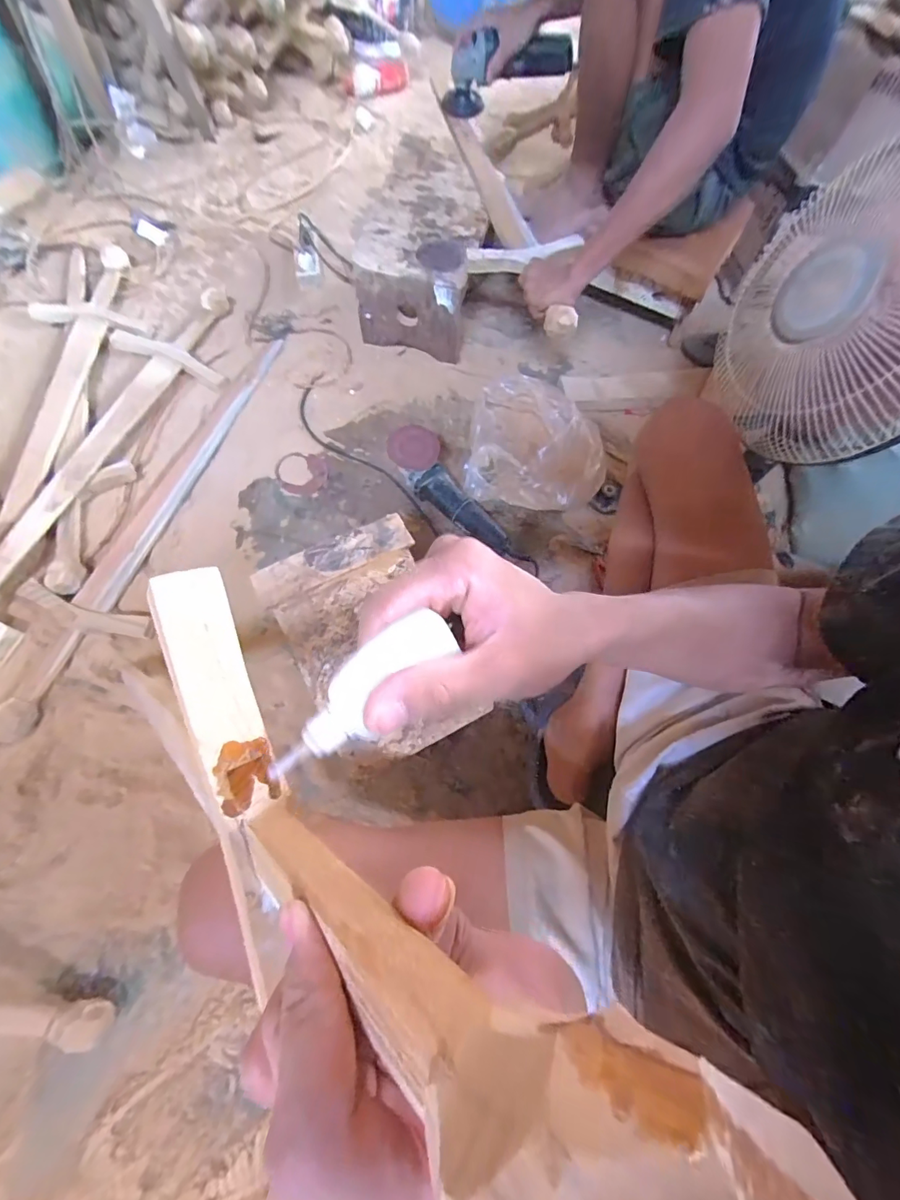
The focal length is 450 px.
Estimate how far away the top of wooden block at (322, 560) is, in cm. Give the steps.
Edge pixels: (254, 593), (407, 528)
True span ≈ 24.6 cm
Span in pixels = √((407 - 254)² + (593 - 528)²) = 166 px
Depth = focal length · true span / span in pixels = 450 · 24.6 / 166 = 66.7 cm
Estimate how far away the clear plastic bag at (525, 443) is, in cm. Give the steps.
Edge pixels: (464, 463), (605, 463)
True span ≈ 28.5 cm
Span in pixels = 605 - 464 = 141 px
Depth = focal length · true span / span in pixels = 450 · 28.5 / 141 = 91.0 cm
